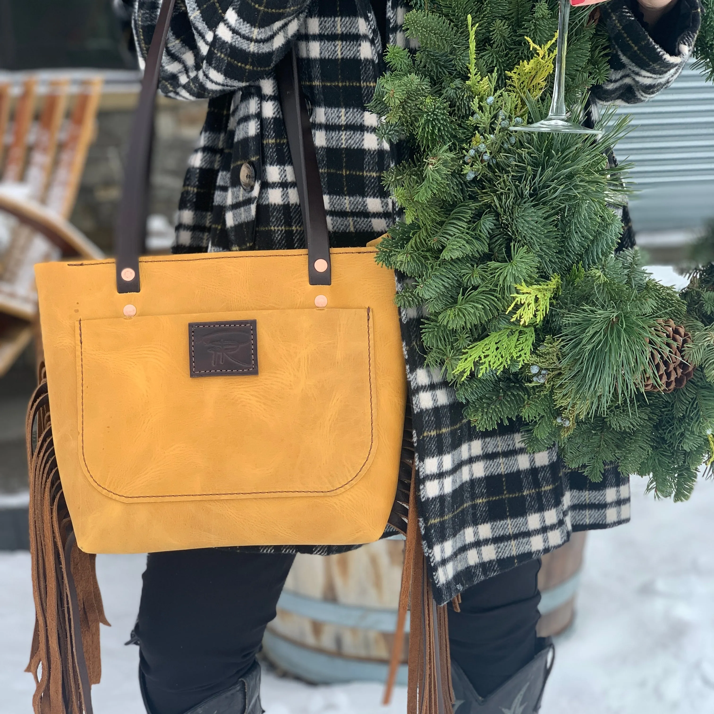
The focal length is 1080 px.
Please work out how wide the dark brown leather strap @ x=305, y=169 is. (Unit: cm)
~2.4cm
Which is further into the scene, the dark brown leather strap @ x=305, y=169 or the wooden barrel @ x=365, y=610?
the wooden barrel
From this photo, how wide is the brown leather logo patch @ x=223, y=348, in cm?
~6.7cm
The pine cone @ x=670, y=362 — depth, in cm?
~104.0cm
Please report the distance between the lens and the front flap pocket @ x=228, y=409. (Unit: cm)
~106.6cm
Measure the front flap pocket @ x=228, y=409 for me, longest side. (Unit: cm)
~29.3cm
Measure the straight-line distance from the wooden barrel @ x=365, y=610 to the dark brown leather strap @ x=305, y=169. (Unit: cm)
~83.0cm
